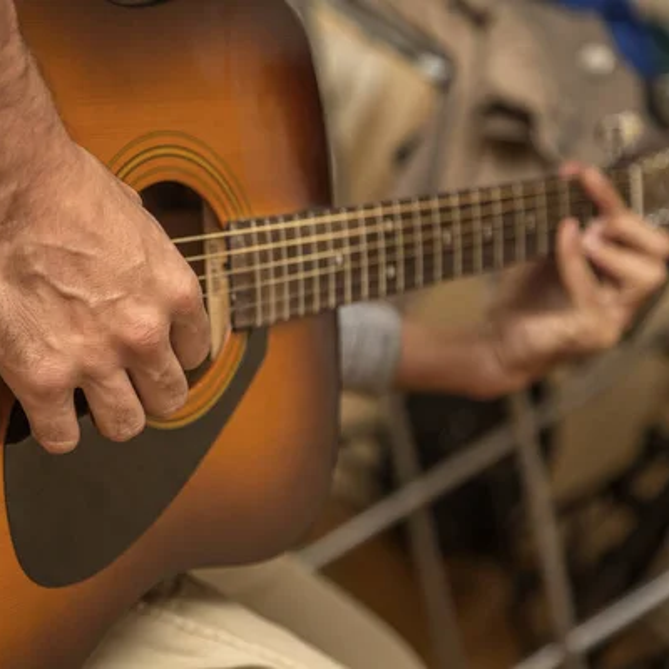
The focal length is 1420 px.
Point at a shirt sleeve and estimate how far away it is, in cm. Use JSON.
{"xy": [370, 345], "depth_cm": 104.4}
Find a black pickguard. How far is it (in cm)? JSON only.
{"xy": [102, 484], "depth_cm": 73.1}
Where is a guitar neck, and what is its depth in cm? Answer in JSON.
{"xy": [397, 245], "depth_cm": 85.1}
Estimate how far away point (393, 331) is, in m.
1.06
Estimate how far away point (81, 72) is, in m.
0.70
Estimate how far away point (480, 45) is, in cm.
124.0
